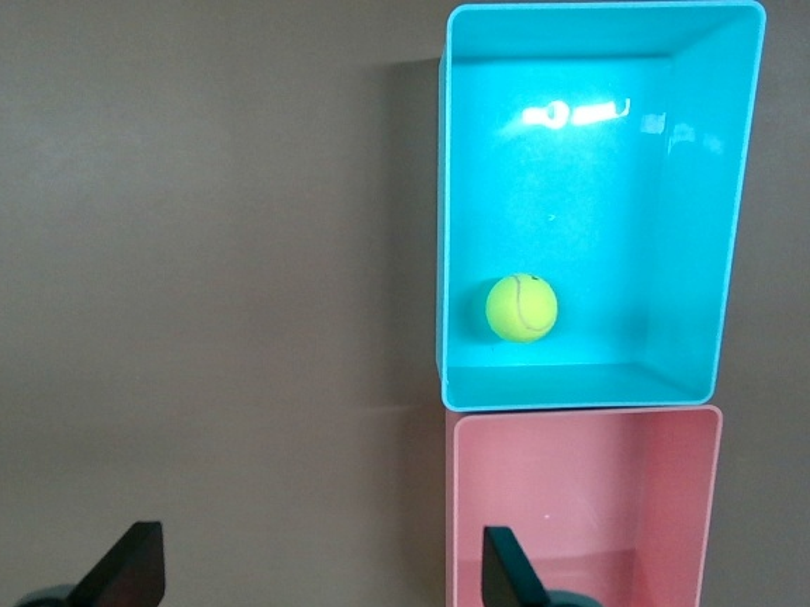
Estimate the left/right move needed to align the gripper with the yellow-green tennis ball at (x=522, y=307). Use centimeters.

About 15.8 centimeters right.

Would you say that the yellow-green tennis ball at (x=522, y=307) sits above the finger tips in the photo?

Yes.

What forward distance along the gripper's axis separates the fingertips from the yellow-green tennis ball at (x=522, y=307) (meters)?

0.335 meters.

